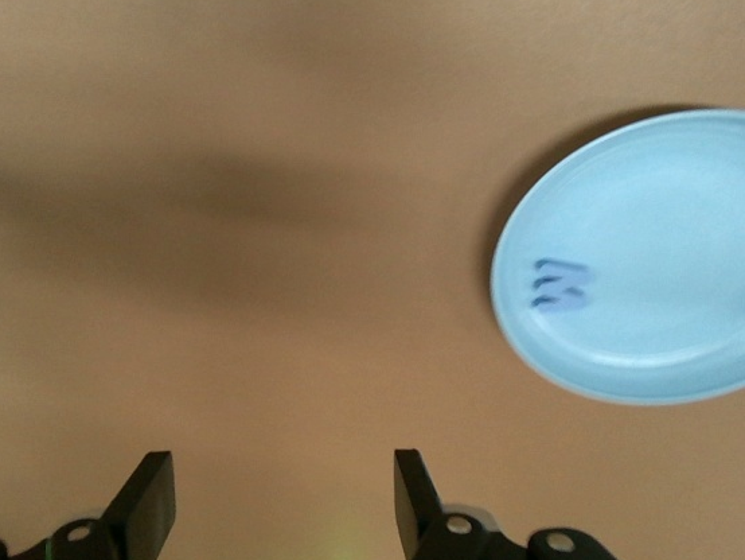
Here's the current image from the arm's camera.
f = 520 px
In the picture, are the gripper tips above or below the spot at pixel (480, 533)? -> In the picture, the gripper tips are above the spot at pixel (480, 533).
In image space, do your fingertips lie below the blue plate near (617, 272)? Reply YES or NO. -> YES.
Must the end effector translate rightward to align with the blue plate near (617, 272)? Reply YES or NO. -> YES
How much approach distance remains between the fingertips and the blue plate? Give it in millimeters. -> The blue plate: 177 mm.
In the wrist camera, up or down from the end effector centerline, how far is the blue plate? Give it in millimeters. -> 43 mm up relative to the gripper axis.
